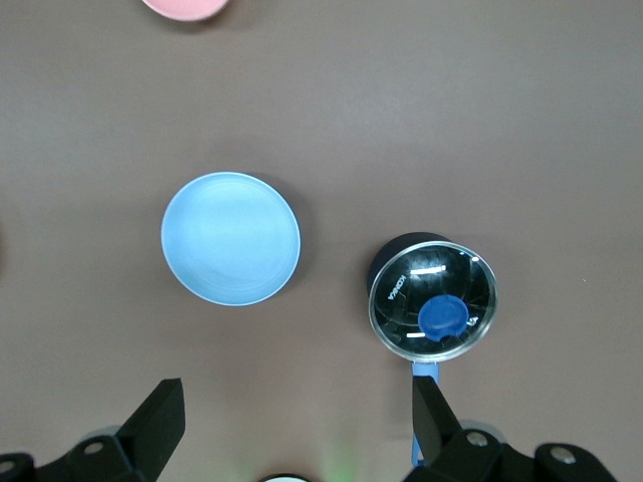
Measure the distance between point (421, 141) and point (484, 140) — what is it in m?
0.089

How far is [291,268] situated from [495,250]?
1.008 ft

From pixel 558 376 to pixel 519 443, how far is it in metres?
0.138

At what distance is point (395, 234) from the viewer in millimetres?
581

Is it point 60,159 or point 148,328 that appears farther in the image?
point 148,328

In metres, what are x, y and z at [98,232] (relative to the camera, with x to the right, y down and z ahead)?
(-0.339, -0.015, 0.582)

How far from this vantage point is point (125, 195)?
1.870ft

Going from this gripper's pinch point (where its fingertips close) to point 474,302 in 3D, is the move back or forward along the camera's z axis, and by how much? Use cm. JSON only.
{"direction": "forward", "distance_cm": 34.8}

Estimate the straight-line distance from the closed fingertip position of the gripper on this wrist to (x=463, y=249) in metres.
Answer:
0.383

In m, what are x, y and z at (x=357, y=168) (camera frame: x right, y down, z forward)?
(0.047, -0.107, 0.558)

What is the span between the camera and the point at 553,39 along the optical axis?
0.514 metres

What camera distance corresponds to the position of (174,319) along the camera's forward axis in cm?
61.5

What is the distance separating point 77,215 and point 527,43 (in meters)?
0.682

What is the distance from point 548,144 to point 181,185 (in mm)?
529

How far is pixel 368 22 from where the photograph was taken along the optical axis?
1.677ft

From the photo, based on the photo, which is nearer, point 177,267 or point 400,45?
point 400,45

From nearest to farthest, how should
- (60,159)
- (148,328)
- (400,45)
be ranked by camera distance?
(400,45)
(60,159)
(148,328)

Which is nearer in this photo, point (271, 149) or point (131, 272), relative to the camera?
point (271, 149)

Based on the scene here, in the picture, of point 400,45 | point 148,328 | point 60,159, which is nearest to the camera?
point 400,45

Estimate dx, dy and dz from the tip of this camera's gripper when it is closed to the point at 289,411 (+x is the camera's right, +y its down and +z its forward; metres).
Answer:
(-0.047, 0.225, 0.489)

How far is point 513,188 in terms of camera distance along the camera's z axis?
0.562 m

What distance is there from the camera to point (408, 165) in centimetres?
55.6

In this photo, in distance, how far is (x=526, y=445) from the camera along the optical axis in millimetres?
663

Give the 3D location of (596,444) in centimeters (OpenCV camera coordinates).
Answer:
(46.7, 34.7, 66.2)

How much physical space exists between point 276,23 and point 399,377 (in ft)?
1.832

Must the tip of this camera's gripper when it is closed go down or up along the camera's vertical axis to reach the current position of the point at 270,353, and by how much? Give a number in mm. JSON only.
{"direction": "down", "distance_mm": 120}

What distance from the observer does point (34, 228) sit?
579 mm
